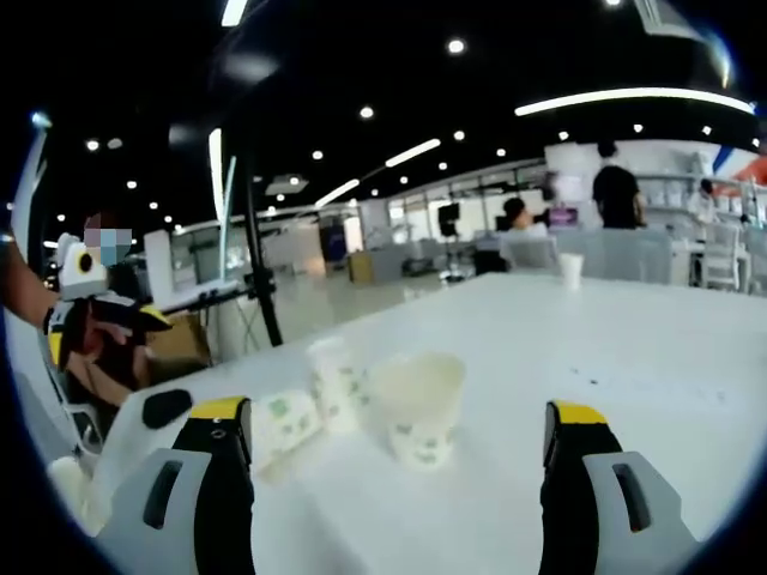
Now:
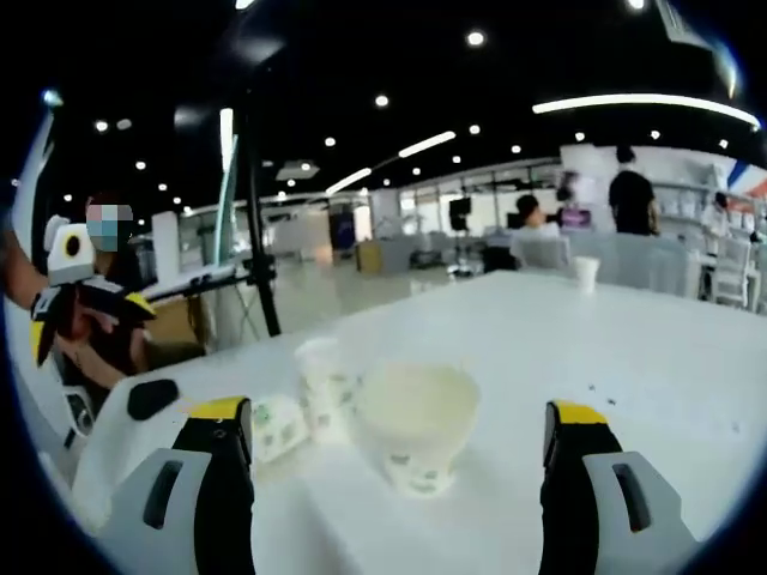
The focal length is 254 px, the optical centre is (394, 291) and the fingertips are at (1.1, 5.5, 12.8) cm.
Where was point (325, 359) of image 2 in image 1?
[334, 356]
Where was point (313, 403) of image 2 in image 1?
[324, 395]
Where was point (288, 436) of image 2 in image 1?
[303, 426]
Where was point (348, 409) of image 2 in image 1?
[356, 398]
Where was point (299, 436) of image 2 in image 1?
[312, 426]
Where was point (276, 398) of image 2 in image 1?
[288, 392]
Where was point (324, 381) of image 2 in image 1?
[334, 374]
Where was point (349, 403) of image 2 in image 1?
[357, 392]
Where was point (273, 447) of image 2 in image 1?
[292, 436]
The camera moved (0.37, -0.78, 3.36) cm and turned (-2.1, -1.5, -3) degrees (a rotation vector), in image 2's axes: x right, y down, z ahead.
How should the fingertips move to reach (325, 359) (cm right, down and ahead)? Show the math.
Match in image 1: (334, 356)
Lens distortion: too large to triangulate
Estimated depth ≈ 19.8 cm
Right of the camera ≈ -5.7 cm
Down from the camera ≈ 5.7 cm
From the fingertips = (right, down, depth) − fingertips = (-5.7, 5.7, 19.8) − (1.1, 5.5, 12.8) = (-6.8, 0.2, 7.0) cm
If I closed now, would that point be between the fingertips? no
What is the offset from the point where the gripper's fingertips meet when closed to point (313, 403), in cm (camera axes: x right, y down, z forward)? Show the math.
Match in image 1: (324, 395)
Lens distortion: too large to triangulate
Estimated depth ≈ 19.7 cm
Right of the camera ≈ -7.1 cm
Down from the camera ≈ 9.7 cm
From the fingertips = (right, down, depth) − fingertips = (-7.1, 9.7, 19.7) − (1.1, 5.5, 12.8) = (-8.2, 4.2, 6.9) cm
If I closed now, would that point be between the fingertips? no
